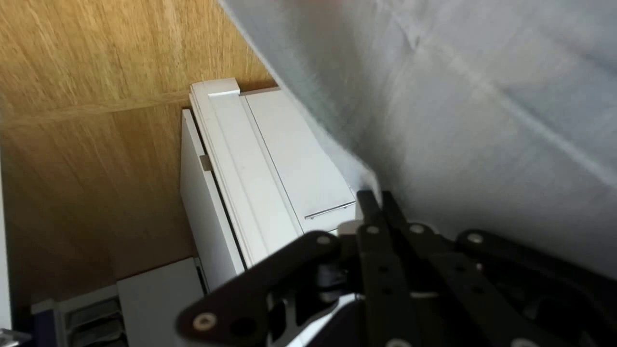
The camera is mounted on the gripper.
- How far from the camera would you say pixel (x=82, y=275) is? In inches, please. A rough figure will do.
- 144in
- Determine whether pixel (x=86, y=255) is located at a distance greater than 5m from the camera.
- no
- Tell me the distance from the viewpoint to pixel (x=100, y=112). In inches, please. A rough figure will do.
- 70in
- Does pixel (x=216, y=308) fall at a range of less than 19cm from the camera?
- yes
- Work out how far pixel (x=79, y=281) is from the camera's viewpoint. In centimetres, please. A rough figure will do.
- 376cm
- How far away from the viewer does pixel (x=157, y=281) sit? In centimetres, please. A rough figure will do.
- 432cm
